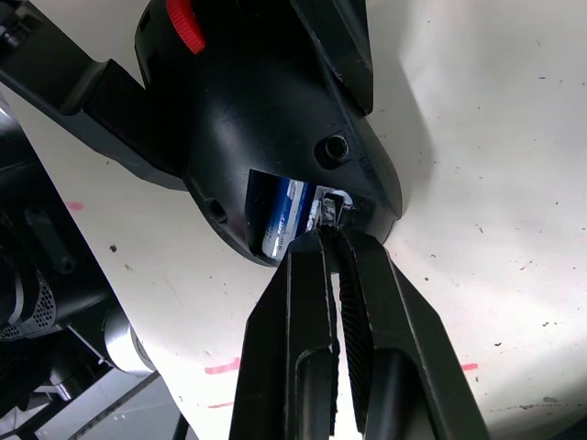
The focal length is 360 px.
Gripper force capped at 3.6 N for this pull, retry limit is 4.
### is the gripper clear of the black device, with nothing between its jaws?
No, the jaw tips are at a small metal piece in the device's opening.

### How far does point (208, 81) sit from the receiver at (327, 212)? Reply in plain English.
About 4.9 centimetres, straight-line.

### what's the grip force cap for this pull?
3.6 N

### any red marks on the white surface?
Yes, a few

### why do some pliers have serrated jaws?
The teeth bite into the part so it's less likely to slip.

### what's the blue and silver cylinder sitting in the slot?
A battery

